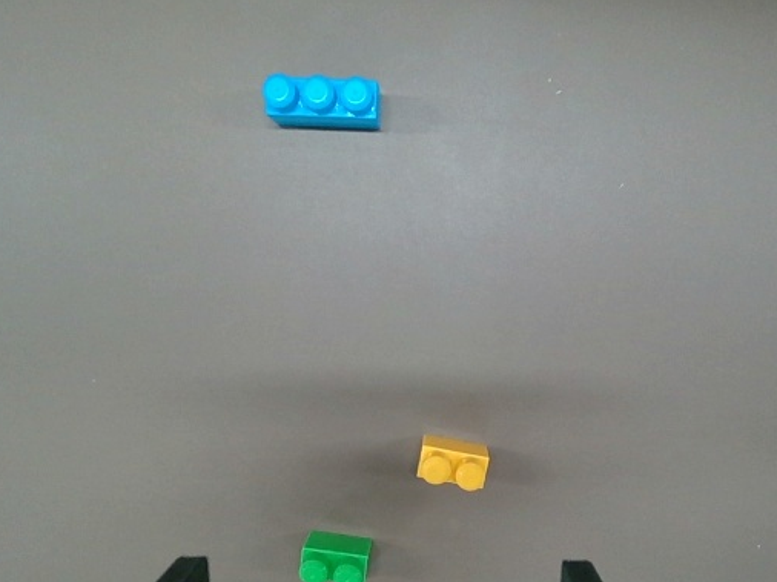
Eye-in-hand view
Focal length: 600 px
### If the blue three-stud brick seen at x=317, y=102 should be pushed away from the yellow block seen at x=449, y=459, do the fingers go on its right or left side in the camera image?
A: right B: left
A

### After rotating this photo by 180 degrees, is the blue three-stud brick seen at x=317, y=102 to the right or left of the yellow block seen at x=449, y=459?
A: right B: left
A

### Cropping in from just one edge, from which edge, bottom or top, would the green two-stud brick seen at x=333, y=556 survive longer than the yellow block seen at x=449, y=459?
A: top B: bottom
A

